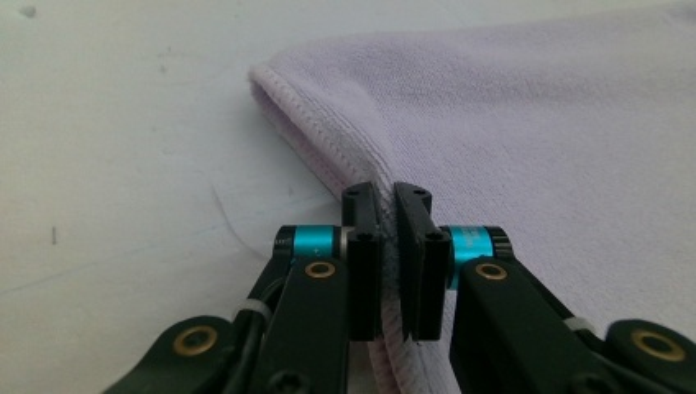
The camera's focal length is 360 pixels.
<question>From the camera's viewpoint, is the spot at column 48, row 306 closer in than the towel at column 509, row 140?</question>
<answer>yes</answer>
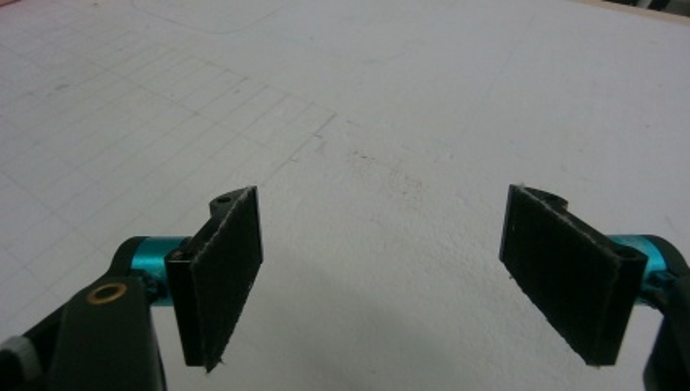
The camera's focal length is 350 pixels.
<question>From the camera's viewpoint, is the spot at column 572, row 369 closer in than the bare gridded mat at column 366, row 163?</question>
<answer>yes</answer>
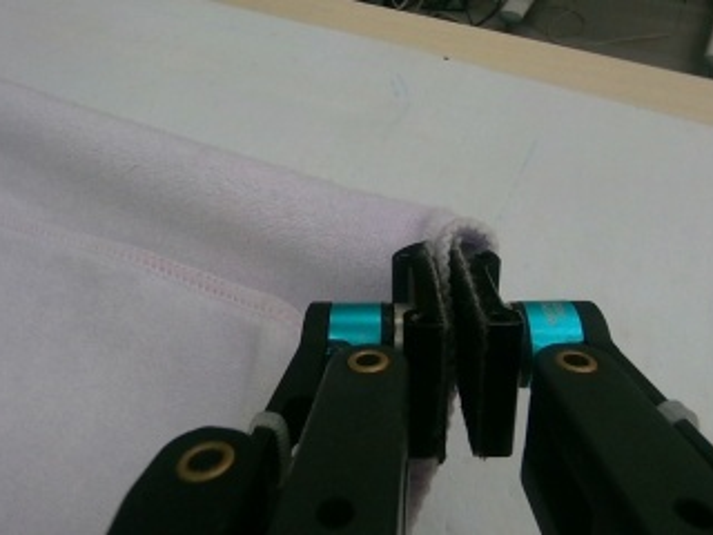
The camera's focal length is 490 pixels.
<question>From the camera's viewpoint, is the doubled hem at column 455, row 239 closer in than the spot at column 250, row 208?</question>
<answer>yes</answer>
